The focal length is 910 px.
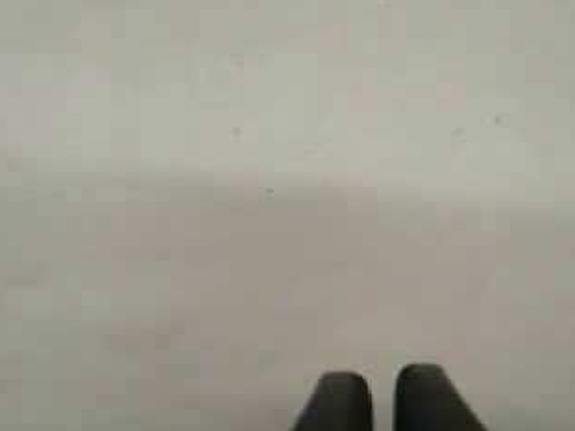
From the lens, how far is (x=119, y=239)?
21.4 centimetres

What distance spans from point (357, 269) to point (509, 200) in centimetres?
4.0

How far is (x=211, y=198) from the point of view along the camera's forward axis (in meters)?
0.21

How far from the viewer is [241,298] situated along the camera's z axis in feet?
0.70

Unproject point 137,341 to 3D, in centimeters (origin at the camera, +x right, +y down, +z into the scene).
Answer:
(-3.5, 2.9, 21.5)

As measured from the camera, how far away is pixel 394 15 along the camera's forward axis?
8.42 inches

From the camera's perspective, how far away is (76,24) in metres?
0.21

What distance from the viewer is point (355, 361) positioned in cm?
21.5

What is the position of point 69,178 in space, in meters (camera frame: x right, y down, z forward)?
(-0.050, -0.008, 0.214)

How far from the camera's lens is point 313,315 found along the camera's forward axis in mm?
215

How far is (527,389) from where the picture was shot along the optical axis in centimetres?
21.6

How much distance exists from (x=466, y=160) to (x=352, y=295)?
4.2cm

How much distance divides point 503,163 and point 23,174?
112 mm

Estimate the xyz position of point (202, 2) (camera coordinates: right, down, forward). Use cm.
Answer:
(-1.9, -4.9, 21.3)

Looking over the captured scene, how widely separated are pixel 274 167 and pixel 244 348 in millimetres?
43

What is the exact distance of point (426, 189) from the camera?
215 millimetres

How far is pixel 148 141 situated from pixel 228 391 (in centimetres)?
6.1

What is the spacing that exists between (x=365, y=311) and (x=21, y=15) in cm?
10.4
